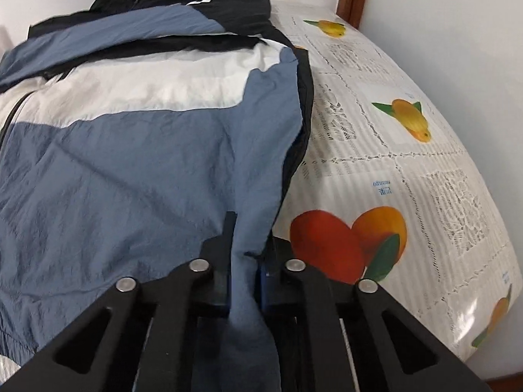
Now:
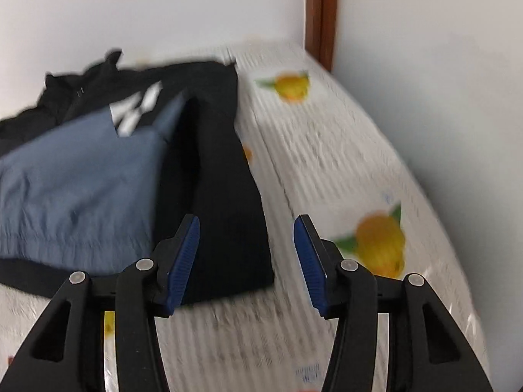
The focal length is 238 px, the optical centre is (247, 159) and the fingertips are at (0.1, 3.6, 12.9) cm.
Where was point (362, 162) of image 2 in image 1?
[389, 76]
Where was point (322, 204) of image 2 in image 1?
[363, 83]
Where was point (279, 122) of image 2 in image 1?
[324, 42]
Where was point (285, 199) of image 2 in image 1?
[335, 74]
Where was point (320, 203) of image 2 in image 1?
[362, 82]
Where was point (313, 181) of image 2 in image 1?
[355, 72]
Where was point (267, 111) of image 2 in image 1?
[313, 35]
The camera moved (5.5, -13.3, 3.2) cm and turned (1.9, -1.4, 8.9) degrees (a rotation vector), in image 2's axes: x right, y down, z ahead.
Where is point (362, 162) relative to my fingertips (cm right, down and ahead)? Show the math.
Same point in image 1: (389, 76)
Lens distortion: too large to triangulate
Depth by eye: about 22.6 cm
Right of the camera: about 11.9 cm
Down from the camera: about 0.3 cm
Offset = (right, down, depth) - fingertips = (11.9, 0.3, 22.6) - (0.1, 3.6, 12.9) = (11.8, -3.3, 9.7) cm
Between the fingers? no
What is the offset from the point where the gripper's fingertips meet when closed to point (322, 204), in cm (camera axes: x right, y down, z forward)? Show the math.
Same point in image 1: (363, 83)
Lens distortion: too large to triangulate
Depth by eye: about 19.9 cm
Right of the camera: about 6.6 cm
Down from the camera: about 4.0 cm
Offset = (right, down, depth) - fingertips = (6.6, 4.0, 19.9) - (0.1, 3.6, 12.9) = (6.5, 0.4, 7.0) cm
Between the fingers? no
